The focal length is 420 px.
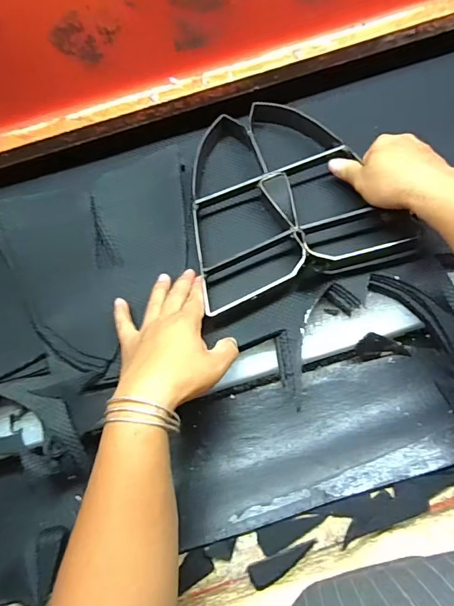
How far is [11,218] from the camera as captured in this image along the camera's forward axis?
511mm

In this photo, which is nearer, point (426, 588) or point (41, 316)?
point (426, 588)

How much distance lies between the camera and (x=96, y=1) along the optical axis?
1.277 ft

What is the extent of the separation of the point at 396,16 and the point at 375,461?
0.507m

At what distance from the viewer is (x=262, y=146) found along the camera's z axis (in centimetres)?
52.8

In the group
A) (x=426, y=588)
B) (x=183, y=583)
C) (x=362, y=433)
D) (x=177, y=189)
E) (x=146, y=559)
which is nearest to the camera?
(x=426, y=588)

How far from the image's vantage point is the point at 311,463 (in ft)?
1.432

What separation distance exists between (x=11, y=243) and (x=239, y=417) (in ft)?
1.111

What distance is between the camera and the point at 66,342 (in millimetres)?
454

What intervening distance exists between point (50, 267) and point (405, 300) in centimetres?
40.2

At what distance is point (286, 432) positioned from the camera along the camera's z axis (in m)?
0.459

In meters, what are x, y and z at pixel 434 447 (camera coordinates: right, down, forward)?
(0.210, 0.147, 0.423)

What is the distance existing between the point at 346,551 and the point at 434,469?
118mm

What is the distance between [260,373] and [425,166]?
272 millimetres

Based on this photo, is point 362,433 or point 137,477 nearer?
point 137,477

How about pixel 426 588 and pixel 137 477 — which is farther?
pixel 137 477

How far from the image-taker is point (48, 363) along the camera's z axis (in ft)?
1.475

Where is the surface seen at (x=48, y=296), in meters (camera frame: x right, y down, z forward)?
(-0.204, -0.007, 0.477)

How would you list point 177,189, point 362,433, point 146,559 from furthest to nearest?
point 177,189
point 362,433
point 146,559

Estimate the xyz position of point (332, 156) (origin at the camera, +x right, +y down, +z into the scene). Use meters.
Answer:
(0.119, -0.164, 0.468)

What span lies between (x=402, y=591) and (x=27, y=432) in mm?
377

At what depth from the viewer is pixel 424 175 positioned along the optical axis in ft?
1.237

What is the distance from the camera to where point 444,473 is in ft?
1.353
